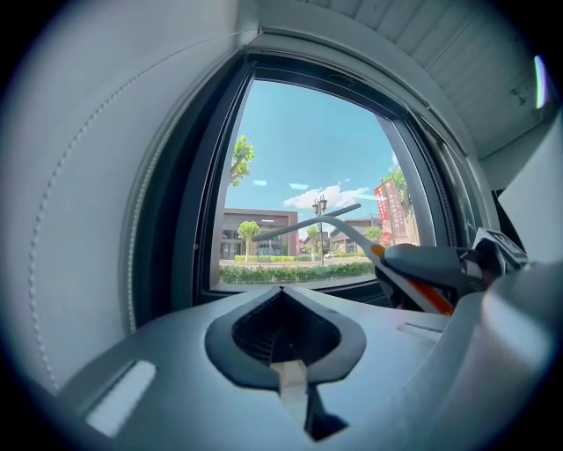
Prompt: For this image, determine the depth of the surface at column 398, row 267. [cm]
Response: 10.0 cm.

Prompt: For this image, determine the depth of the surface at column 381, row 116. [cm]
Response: 44.4 cm.

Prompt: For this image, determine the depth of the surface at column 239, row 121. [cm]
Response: 24.7 cm.

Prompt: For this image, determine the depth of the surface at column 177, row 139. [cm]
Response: 13.7 cm.

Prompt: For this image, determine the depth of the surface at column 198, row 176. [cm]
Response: 15.7 cm.

